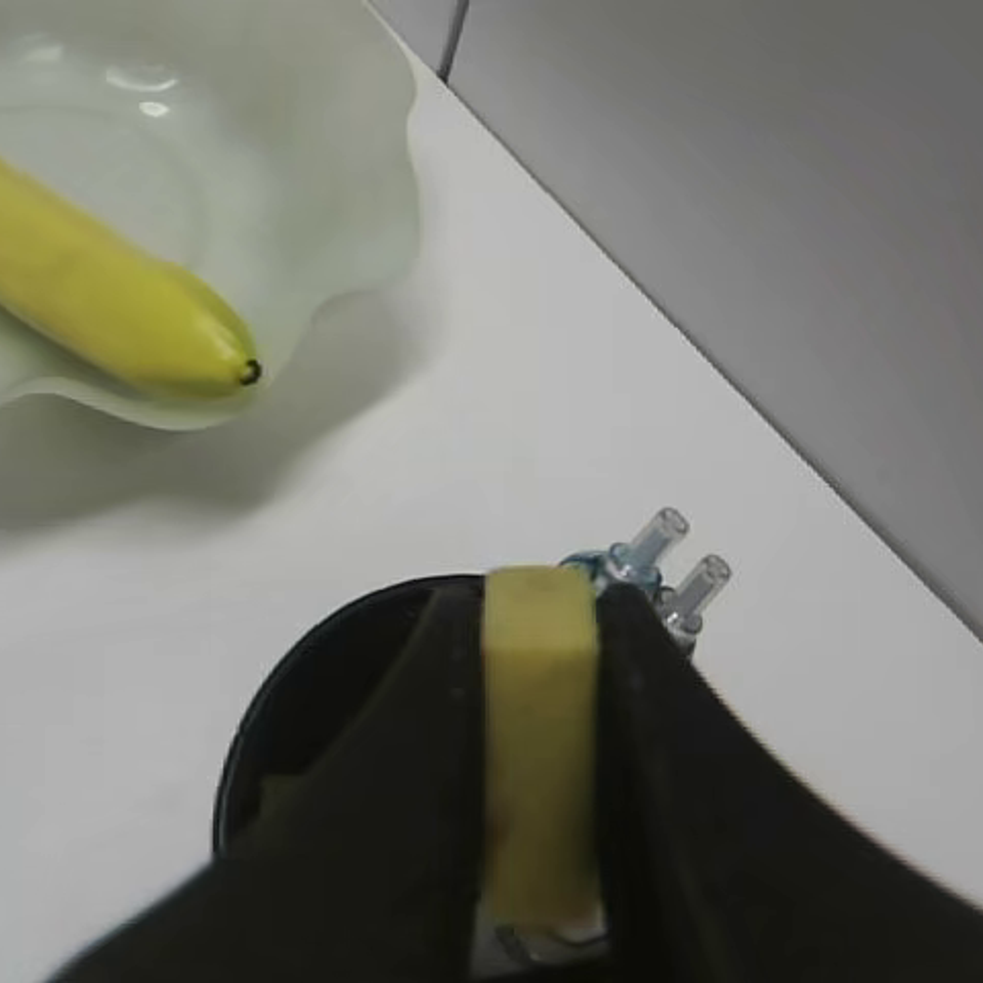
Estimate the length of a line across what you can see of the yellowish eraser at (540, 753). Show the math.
Physical size ~ 3.8 cm
Edges: (540, 568), (540, 926)
Apparent size = 926 - 568 = 358 px
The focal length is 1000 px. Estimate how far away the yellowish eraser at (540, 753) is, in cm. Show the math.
Distance = focal length * physical size / apparent size = 1000 * 3.8 / 358 = 10.6 cm
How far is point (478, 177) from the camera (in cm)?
36.1
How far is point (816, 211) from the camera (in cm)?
30.4
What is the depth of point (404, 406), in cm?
30.3
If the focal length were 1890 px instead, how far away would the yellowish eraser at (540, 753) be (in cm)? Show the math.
Distance = focal length * physical size / apparent size = 1890 * 3.8 / 358 = 20.1 cm
